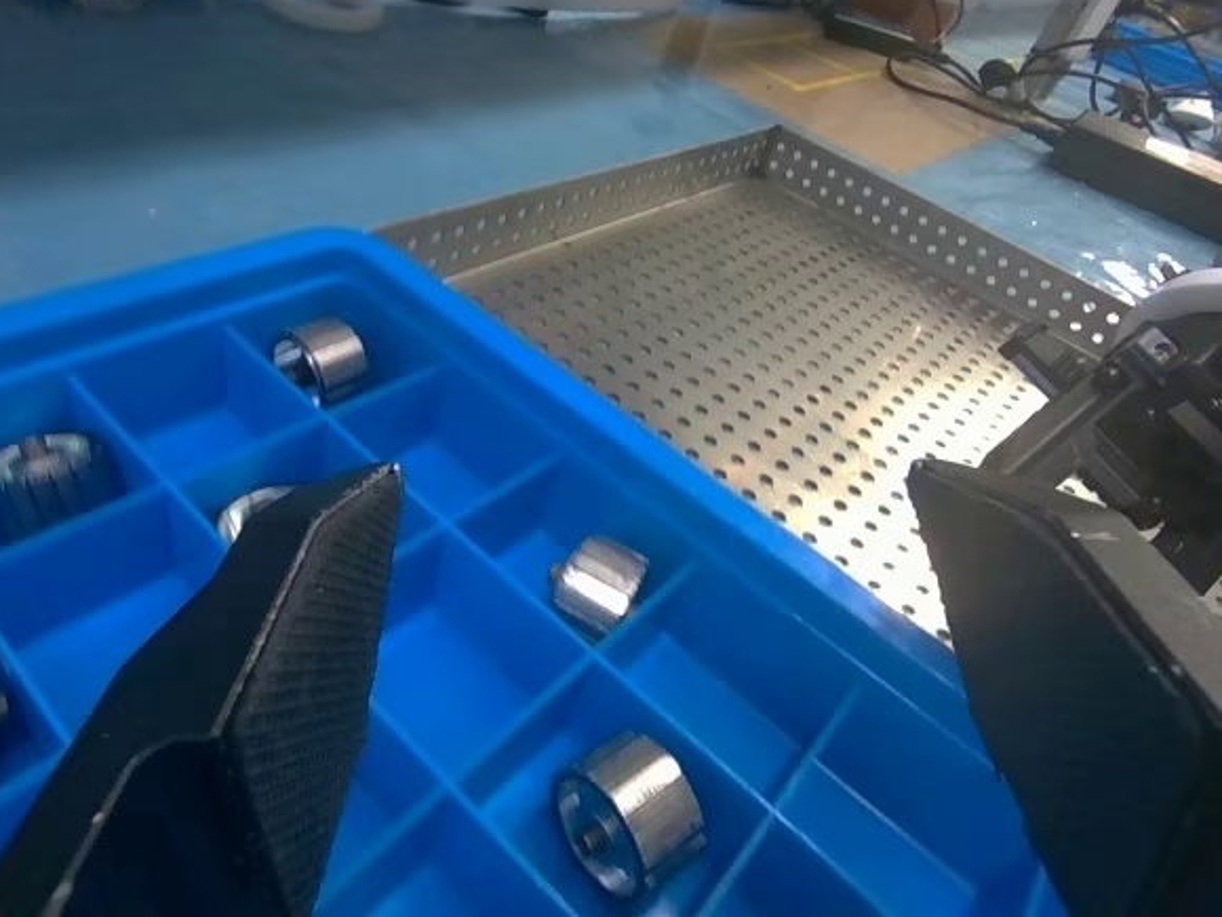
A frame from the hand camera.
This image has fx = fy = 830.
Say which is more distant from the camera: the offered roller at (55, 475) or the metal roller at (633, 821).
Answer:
offered roller
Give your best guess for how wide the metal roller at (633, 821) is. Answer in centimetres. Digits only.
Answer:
3.3
